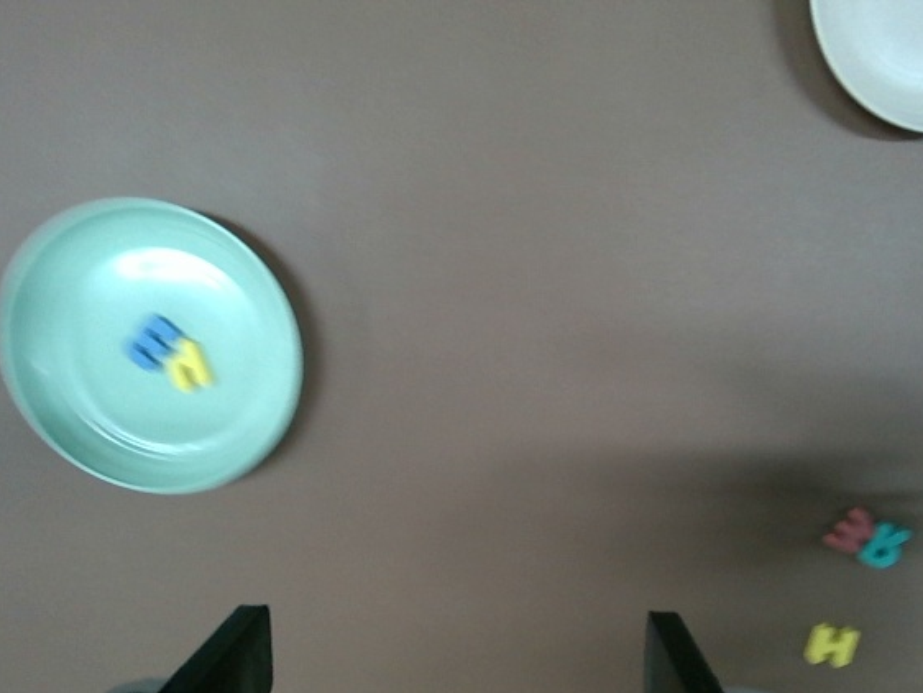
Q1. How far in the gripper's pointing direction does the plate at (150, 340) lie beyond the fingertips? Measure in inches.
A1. 11.2 inches

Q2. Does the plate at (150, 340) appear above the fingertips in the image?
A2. yes

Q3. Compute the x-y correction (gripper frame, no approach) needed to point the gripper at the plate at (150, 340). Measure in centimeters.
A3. left by 23.3 centimeters and up by 8.0 centimeters

